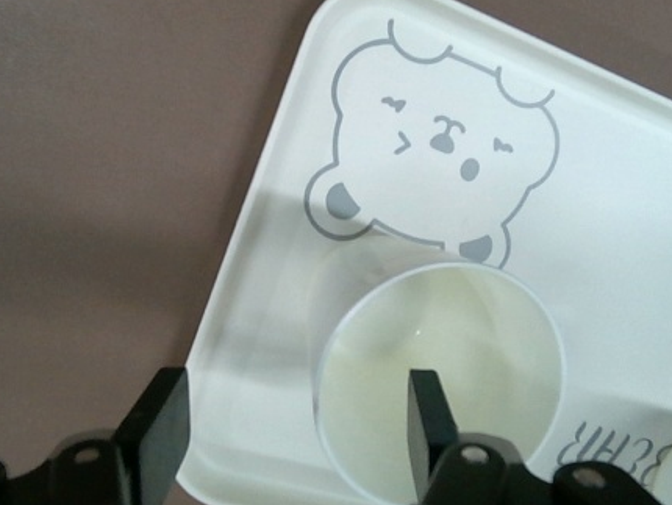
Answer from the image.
Measured from the camera, the cup at (455, 354) is 243 mm away.
The lateral shift required before the jaws line up with the cup at (455, 354) is 59 mm right.
